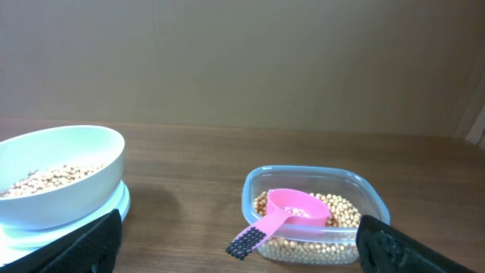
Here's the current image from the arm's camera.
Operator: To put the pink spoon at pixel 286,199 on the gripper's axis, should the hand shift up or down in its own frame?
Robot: down
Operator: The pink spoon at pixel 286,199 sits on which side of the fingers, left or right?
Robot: right
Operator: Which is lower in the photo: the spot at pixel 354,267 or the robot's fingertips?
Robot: the spot at pixel 354,267
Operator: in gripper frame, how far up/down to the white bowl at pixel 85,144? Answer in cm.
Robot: 9.5 cm down
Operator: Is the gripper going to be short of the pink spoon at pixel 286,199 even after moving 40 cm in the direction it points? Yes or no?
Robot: no
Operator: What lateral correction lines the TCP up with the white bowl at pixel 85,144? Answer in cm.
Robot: 23.8 cm to the left
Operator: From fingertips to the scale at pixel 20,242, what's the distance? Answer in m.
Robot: 0.298 m
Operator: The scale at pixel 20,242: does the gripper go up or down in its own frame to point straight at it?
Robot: down
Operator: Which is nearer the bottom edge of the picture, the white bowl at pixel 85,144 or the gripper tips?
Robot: the gripper tips
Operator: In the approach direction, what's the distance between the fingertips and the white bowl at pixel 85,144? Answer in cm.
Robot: 26.0 cm
